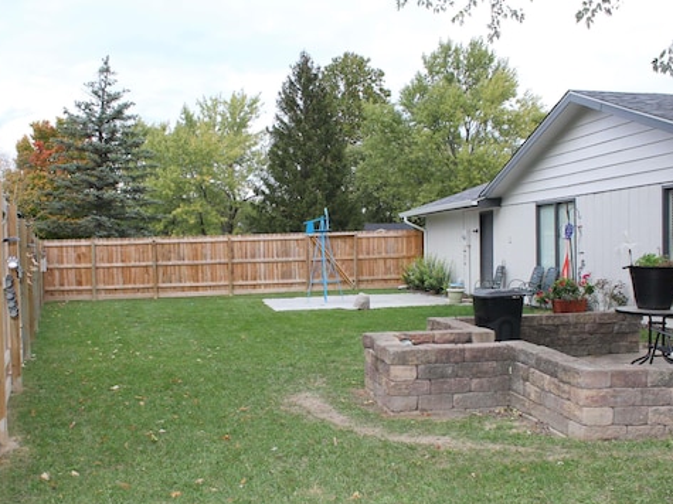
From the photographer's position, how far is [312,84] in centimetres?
3230

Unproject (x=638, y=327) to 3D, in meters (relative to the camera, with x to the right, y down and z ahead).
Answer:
(3.34, 0.84, 7.53)

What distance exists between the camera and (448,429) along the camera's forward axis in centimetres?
488

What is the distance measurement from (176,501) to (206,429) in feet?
4.48

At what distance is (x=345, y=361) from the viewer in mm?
7499

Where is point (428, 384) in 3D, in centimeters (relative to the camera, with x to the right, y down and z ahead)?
(72, 105, 525)

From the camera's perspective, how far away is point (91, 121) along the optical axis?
24.1 meters

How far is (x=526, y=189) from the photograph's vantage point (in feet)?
43.6

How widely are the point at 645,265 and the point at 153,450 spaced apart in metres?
5.00

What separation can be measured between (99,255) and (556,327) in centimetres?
1376

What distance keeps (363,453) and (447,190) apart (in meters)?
27.6

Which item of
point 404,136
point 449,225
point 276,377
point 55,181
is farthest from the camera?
point 404,136

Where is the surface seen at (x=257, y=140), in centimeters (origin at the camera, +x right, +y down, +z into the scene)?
(-417, -584, 3448)

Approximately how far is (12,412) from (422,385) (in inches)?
136

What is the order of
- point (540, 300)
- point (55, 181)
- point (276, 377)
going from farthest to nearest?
point (55, 181) → point (540, 300) → point (276, 377)

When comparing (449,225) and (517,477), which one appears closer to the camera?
(517,477)

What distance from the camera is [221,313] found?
1302 cm

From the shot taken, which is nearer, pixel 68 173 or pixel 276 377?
pixel 276 377

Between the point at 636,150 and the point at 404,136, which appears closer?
the point at 636,150

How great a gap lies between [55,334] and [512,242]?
9.07 metres

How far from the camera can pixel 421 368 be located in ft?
17.2

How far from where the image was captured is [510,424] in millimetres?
5006

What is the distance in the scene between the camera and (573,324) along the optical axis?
7370 millimetres
